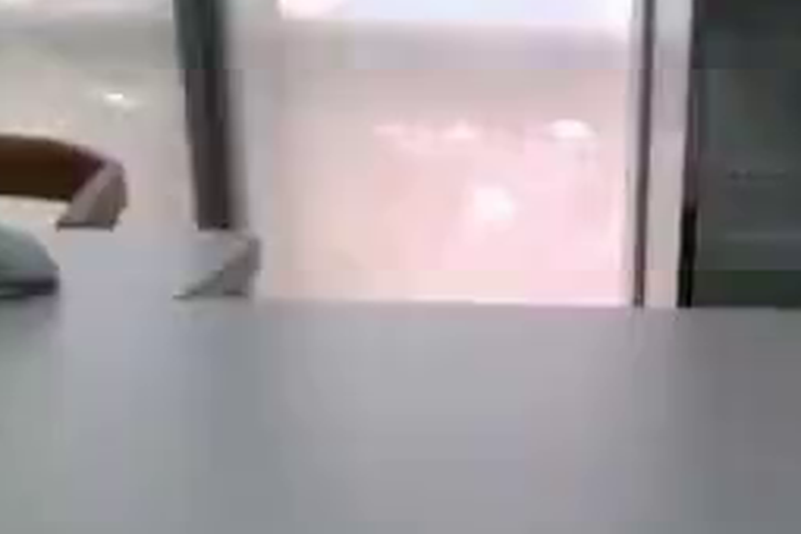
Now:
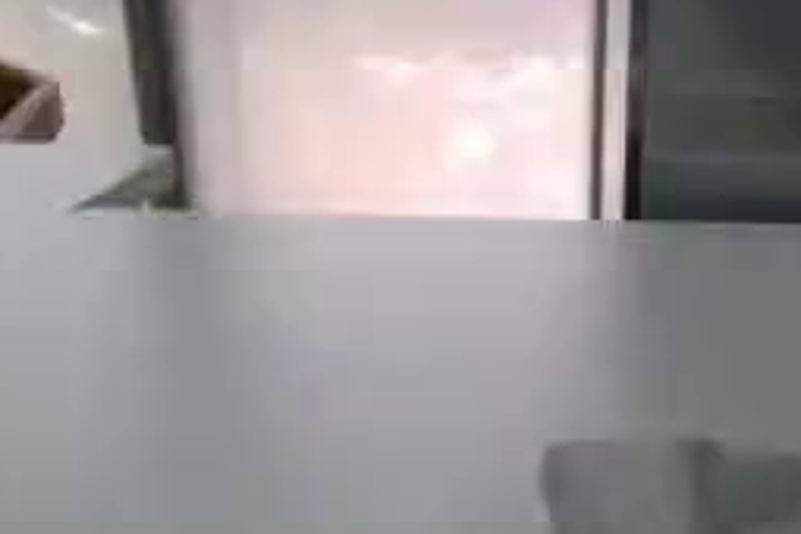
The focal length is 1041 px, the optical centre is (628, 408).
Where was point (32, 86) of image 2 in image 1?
[99, 166]
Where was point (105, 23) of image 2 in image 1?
[156, 101]
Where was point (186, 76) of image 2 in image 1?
[242, 155]
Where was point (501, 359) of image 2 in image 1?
[613, 451]
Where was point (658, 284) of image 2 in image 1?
[746, 373]
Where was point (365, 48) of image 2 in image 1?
[415, 127]
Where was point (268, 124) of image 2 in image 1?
[320, 199]
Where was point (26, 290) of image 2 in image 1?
[153, 381]
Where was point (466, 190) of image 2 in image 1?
[510, 262]
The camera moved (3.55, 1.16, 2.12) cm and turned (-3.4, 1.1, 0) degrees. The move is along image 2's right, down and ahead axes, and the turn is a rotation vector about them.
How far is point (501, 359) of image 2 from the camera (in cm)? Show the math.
In image 1: (613, 451)
Lens distortion: small
Corrected for the turn = (613, 451) rotated by (3.4, -1.1, 0) degrees = (593, 389)
Shift in x = 593 - 501 = 92 px
Pixels from centre = 593 - 628 = -35 px
Depth = (focal length × move right - pixels from centre × move ahead) / shift = (1041 × 3.55 - (-35) × 2.12) / 92 = (3695.55 - (-74.2)) / 92 = 3769.75 / 92 = 41.0 cm
